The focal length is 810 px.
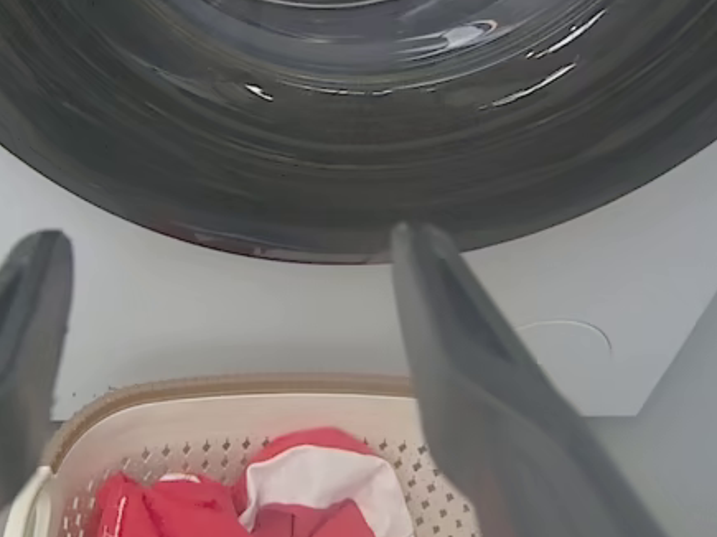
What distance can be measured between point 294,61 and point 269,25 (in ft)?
0.090

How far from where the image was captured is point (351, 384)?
0.512 m

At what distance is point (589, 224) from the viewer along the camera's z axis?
0.535 meters

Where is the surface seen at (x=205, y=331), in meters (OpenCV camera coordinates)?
(-0.104, 0.042, 0.543)

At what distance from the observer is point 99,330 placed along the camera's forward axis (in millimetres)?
526

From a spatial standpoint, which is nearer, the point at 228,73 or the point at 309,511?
the point at 228,73

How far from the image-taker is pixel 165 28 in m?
0.391

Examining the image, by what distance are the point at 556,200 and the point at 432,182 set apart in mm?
70

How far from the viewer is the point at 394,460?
1.807ft

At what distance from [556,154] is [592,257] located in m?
0.142

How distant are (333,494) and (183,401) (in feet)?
0.360

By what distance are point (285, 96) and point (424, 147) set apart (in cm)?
7.8

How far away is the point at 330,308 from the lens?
0.549m

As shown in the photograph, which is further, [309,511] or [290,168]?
[309,511]

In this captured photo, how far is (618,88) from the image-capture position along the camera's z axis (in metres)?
0.420

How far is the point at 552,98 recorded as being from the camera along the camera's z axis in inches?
16.67

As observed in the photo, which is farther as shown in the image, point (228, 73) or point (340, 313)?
point (340, 313)

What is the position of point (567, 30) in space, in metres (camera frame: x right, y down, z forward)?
(0.108, -0.124, 0.420)

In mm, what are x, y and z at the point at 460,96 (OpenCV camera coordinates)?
(53, -91, 424)

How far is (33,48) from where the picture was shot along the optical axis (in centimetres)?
35.8

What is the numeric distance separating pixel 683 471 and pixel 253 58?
51.0cm
